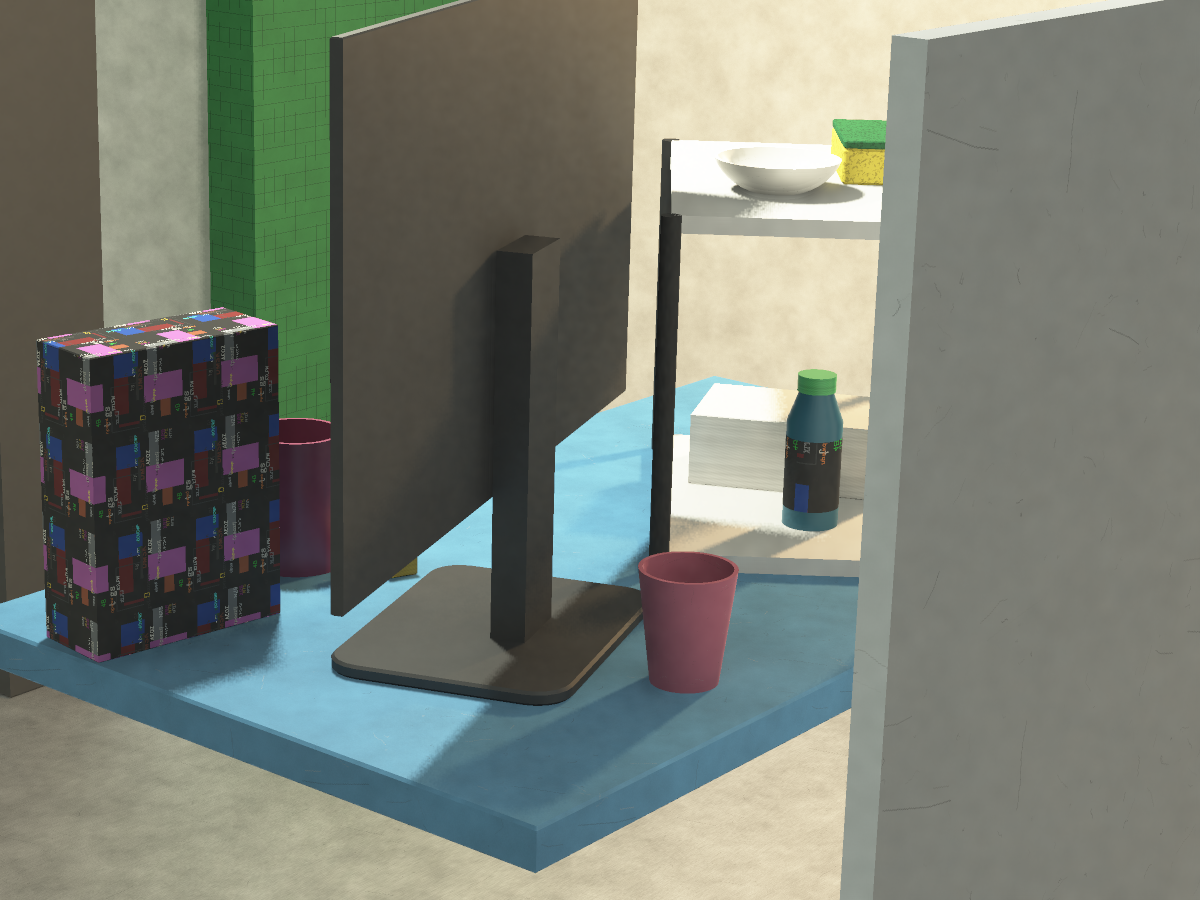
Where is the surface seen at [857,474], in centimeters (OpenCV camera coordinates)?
(20.7, 2.0, 206.0)

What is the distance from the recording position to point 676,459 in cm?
215.9

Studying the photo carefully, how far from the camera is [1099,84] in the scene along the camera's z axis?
135.3 cm

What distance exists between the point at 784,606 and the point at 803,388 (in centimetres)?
19.3

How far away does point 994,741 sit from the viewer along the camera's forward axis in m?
1.409

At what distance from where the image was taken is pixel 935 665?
1.337 metres

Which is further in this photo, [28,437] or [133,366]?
[28,437]

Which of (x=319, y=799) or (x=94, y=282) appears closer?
(x=319, y=799)

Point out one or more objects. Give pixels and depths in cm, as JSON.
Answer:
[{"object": "monitor", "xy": [473, 330], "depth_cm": 165.6}, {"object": "box", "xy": [159, 480], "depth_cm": 171.6}]

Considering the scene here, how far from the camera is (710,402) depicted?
6.932 ft

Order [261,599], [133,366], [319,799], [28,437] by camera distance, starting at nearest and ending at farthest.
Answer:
[133,366]
[261,599]
[319,799]
[28,437]

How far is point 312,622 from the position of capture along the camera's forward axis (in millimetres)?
1801

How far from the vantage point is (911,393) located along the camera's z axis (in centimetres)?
126.0

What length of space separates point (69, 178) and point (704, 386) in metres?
1.257

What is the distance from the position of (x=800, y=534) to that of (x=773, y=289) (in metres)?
2.317

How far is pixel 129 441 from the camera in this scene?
169.1 cm

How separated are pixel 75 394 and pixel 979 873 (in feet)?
2.178

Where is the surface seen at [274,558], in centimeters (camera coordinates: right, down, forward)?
(-22.8, 7.6, 180.1)
